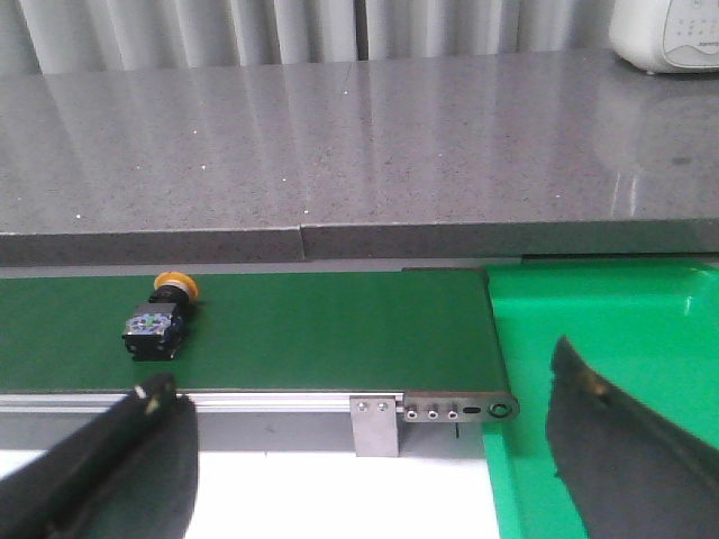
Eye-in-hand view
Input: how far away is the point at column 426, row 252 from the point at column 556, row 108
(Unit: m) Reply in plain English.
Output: Somewhere around 0.370 m.
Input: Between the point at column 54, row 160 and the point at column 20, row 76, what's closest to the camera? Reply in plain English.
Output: Looks like the point at column 54, row 160.
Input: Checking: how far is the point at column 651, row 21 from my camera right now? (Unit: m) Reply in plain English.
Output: 0.805 m from the camera.
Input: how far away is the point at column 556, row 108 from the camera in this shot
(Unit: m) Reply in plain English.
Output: About 0.785 m from the camera.
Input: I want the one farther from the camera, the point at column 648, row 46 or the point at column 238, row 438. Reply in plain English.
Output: The point at column 648, row 46 is deeper.
